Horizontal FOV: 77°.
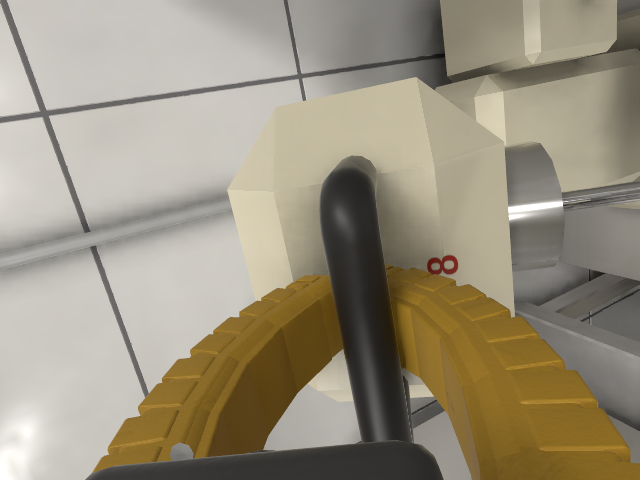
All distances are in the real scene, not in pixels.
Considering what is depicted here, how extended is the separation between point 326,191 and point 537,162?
15.5 centimetres

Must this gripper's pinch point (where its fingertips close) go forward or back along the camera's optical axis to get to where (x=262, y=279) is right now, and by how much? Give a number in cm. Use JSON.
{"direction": "forward", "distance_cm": 4.1}

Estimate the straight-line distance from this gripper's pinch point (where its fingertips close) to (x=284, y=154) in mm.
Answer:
69

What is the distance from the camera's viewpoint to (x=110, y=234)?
1.476 feet

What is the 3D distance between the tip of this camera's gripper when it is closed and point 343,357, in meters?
0.037

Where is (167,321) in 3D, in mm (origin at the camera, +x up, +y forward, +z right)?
(-105, 516, -197)

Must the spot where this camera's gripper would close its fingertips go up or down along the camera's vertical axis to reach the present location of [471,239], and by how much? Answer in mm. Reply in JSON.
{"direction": "up", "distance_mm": 25}

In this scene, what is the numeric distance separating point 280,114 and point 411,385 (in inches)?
5.57

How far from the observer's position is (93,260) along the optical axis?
46.8 cm

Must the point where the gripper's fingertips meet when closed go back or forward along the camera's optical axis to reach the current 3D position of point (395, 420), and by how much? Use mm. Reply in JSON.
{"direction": "back", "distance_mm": 36}

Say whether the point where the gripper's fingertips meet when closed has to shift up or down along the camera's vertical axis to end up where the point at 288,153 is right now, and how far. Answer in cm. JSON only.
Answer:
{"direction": "up", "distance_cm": 6.3}

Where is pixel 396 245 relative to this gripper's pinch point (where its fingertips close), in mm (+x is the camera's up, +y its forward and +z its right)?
(23, 0, 19)

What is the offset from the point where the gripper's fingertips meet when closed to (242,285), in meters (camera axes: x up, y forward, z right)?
(-0.038, 0.384, -0.119)

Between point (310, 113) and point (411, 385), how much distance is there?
13.5 centimetres

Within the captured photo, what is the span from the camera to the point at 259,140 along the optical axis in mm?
195

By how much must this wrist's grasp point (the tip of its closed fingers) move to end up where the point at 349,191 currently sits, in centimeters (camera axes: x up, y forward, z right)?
(3.9, -5.1, -0.4)

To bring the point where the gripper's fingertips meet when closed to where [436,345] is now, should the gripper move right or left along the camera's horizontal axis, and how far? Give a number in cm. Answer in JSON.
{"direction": "right", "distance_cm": 1.9}

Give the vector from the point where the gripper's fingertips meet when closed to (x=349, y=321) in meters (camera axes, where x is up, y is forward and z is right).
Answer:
(0.000, -0.045, -0.004)

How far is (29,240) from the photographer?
43.9cm

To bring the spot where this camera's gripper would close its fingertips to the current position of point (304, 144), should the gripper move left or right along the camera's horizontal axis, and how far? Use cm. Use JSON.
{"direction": "left", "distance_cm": 1.9}
